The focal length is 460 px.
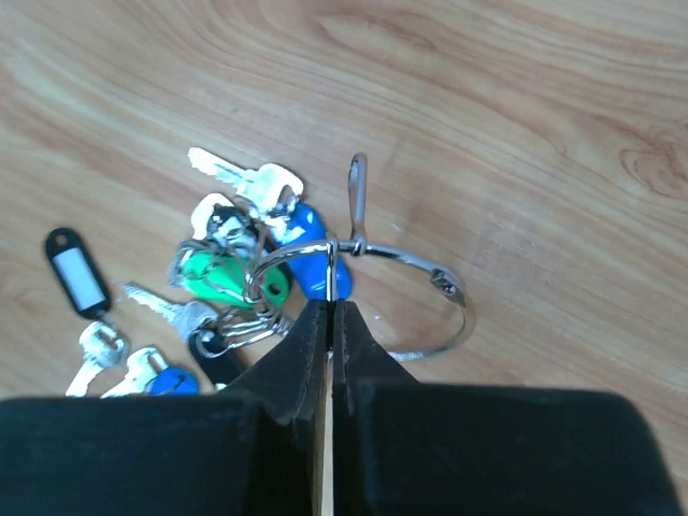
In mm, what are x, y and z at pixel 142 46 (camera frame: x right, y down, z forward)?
(-86, -90, 193)

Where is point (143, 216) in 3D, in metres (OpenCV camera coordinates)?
(-0.094, -0.019, 0.212)

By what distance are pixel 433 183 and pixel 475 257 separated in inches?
1.36

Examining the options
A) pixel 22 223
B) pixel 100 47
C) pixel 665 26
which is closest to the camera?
pixel 665 26

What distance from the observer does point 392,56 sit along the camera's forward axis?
0.18 metres

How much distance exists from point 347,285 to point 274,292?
0.03 meters

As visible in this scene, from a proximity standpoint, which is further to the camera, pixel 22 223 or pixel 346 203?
pixel 22 223

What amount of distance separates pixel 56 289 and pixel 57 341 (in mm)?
29

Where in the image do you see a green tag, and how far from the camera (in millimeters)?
(226, 277), 202 millimeters

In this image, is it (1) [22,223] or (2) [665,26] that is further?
(1) [22,223]

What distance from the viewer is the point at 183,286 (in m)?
0.21

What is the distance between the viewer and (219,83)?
190 mm

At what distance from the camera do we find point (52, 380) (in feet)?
0.80

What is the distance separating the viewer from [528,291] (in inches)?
7.41

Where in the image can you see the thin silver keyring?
(441, 282)

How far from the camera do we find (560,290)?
18.6 cm

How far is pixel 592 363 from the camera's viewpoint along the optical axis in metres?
0.19

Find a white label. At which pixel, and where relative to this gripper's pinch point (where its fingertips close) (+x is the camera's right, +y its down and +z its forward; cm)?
[80, 275], offset (-11.9, -0.8, 7.2)

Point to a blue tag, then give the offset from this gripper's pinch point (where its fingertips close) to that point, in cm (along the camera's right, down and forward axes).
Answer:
[313, 274], offset (-0.3, -1.0, 4.8)

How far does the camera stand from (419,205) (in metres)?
0.19

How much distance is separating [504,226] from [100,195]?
0.18 m
